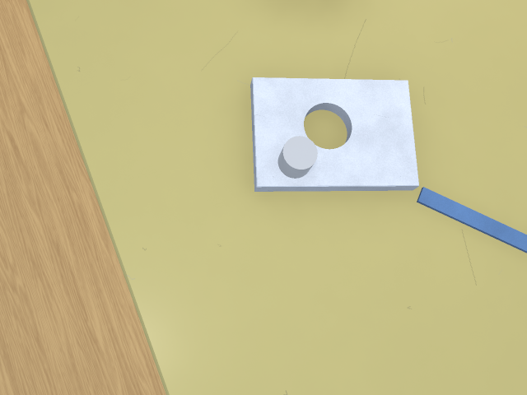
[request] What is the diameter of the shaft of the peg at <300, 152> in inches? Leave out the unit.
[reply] 0.9
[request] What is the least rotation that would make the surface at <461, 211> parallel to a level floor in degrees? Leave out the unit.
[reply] 0
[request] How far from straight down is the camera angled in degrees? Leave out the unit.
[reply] 16
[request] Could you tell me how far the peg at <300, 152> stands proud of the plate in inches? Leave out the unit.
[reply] 0.8
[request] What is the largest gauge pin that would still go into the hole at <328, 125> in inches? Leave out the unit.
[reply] 1.4
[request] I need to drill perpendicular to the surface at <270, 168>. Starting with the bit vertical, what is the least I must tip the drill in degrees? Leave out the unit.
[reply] 0
